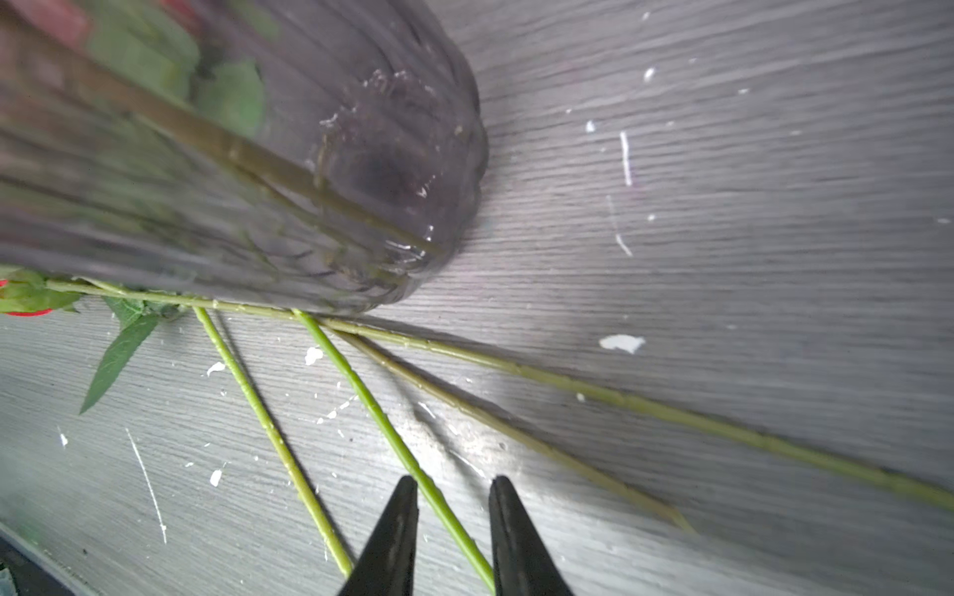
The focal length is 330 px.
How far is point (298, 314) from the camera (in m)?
0.153
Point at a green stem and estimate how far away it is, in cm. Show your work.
Location: (601, 479)
Edges: (338, 336), (691, 526)
Size in the image = √((691 - 338)² + (526 - 336)²) = 401 px
Physical size ≈ 14.6 cm
Distance = focal length · physical size / size in the image = 330 · 14.6 / 401 = 12.0 cm
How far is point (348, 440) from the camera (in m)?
0.156
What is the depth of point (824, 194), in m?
0.091
